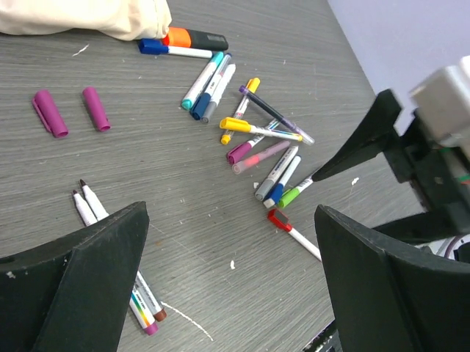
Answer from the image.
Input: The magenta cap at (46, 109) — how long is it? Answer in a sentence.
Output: That's around 4.2 centimetres.
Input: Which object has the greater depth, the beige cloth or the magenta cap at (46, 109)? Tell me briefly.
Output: Farther: the beige cloth
